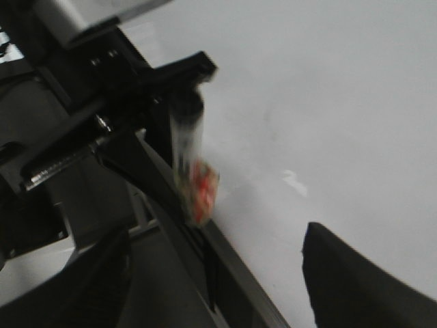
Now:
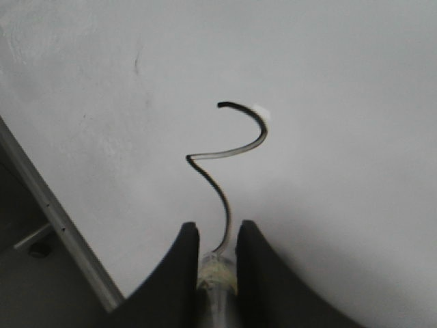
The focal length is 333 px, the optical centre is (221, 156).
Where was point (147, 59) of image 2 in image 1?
[278, 121]
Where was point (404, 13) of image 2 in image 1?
[423, 111]
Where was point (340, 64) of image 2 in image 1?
[391, 131]
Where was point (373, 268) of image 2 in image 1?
[403, 229]
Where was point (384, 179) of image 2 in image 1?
[410, 186]
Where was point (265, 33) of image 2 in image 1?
[352, 113]
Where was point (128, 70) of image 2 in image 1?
[264, 125]
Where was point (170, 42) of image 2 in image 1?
[294, 113]
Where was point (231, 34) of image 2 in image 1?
[333, 112]
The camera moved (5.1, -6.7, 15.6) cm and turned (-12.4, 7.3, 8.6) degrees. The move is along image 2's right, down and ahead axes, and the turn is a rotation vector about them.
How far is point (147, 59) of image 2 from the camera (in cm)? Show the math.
In image 1: (278, 121)
Lens distortion: small
With the camera's turn undone = (278, 121) rotated by (12.4, -7.3, -8.6) degrees = (225, 41)
Parallax in x = 225 - 147 = 78 px
Pixels from centre = 225 - 221 = 4 px
Depth = (focal length · move right - pixels from centre · move ahead) / parallax = (333 · 5.1 - 4 · 15.6) / 78 = (1698.3 - 62.4) / 78 = 1635.9 / 78 = 21.0 cm
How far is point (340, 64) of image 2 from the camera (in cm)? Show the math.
In image 1: (391, 131)
Lens distortion: small
With the camera's turn undone = (391, 131) rotated by (12.4, -7.3, -8.6) degrees = (336, 37)
Parallax in y = 37 - 64 = -27 px
Pixels from centre = 37 - 156 = -119 px
Depth = (focal length · move down - pixels from centre · move ahead) / parallax = (333 · (-6.7) - (-119) · 15.6) / (-27) = (-2231.1 - (-1856.4)) / (-27) = -374.7 / (-27) = 13.9 cm
